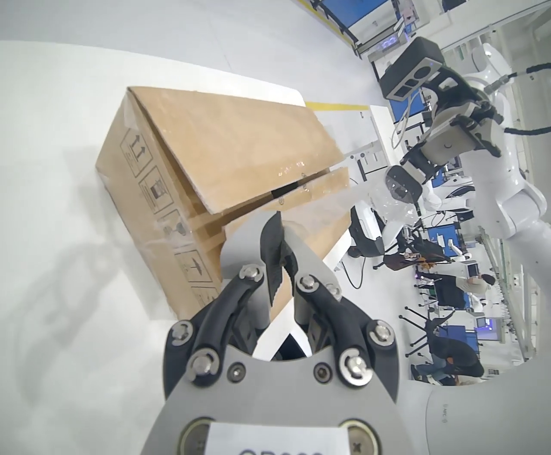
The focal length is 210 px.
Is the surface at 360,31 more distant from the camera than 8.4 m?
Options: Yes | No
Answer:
No
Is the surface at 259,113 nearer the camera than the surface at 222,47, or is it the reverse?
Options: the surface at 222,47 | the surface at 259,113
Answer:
the surface at 259,113
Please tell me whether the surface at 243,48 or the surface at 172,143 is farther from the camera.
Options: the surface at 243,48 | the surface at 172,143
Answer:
the surface at 243,48
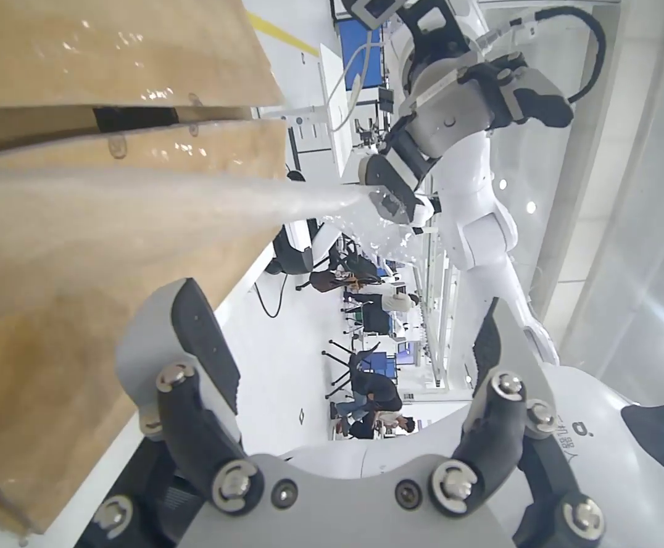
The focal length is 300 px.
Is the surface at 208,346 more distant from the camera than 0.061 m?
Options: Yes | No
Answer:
Yes
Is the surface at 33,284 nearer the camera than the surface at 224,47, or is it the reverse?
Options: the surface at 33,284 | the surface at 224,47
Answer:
the surface at 33,284
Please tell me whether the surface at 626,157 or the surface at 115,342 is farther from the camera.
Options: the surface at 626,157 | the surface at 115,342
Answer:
the surface at 626,157
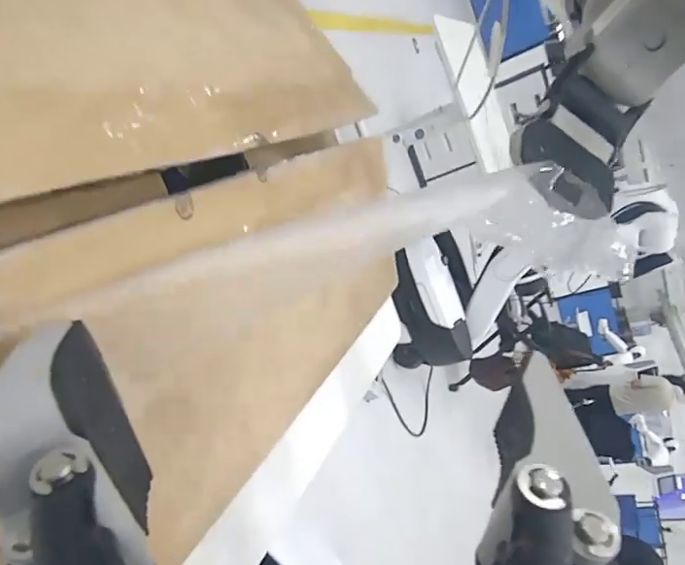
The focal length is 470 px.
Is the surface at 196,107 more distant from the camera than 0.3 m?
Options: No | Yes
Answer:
No
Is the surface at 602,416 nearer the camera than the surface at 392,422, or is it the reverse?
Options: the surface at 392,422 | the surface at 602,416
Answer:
the surface at 392,422
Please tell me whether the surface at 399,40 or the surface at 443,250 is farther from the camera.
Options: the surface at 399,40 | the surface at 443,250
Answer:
the surface at 399,40
